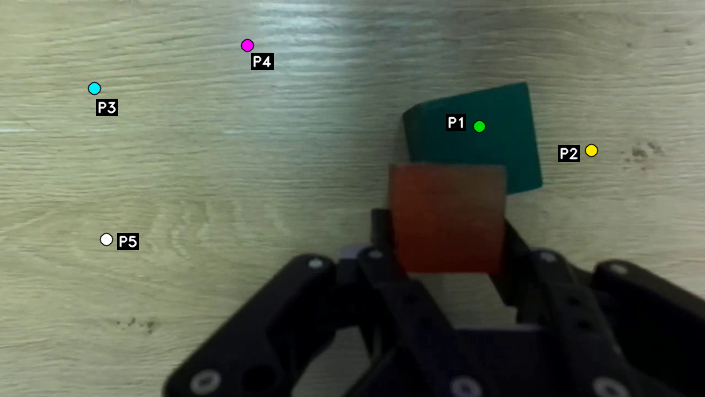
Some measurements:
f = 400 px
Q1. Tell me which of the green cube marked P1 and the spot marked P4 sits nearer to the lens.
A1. The green cube marked P1

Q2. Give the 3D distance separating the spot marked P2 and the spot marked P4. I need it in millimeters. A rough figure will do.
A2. 207 millimetres

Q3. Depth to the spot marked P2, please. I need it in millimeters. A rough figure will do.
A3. 239 millimetres

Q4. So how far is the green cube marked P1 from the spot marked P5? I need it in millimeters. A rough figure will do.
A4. 209 millimetres

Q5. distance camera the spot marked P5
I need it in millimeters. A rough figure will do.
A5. 228 millimetres

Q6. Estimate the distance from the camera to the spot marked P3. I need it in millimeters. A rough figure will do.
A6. 219 millimetres

